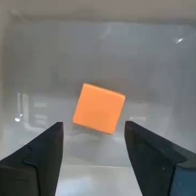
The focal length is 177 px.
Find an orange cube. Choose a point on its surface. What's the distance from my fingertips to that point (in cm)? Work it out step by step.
Where the fingertips would meet: pixel (96, 128), depth ≈ 10.9 cm
Orange cube: pixel (98, 108), depth ≈ 12.8 cm
Ahead = object depth − fingertip depth = 12.8 − 10.9 = 1.9 cm
Right of the fingertips ≈ 0.3 cm
Down from the fingertips ≈ -1.1 cm
Straight-line distance = √(ahead² + right² + down²) = √(1.9² + 0.3² + (-1.1)²) = 2.2 cm
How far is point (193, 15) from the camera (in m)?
0.126
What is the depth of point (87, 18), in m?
0.141
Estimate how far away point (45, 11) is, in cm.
12.9
